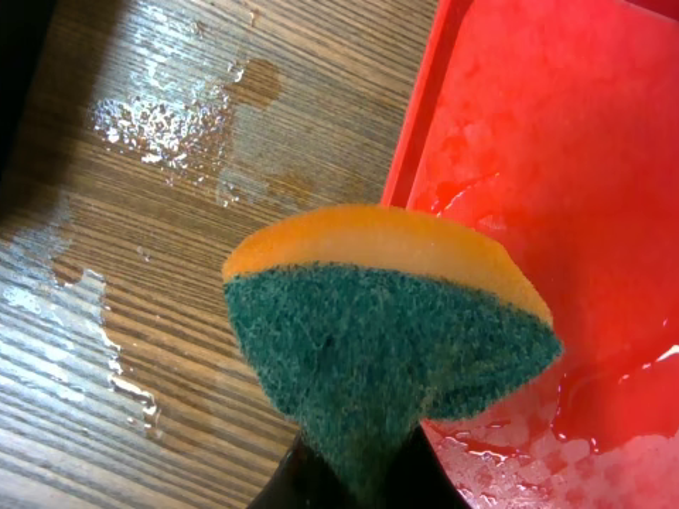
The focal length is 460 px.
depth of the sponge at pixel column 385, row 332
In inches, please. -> 2.9 in
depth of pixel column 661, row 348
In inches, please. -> 8.6 in
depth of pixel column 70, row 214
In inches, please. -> 7.9 in
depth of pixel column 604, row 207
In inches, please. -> 8.1 in
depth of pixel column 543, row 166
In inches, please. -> 8.0 in
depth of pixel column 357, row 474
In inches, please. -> 2.5 in
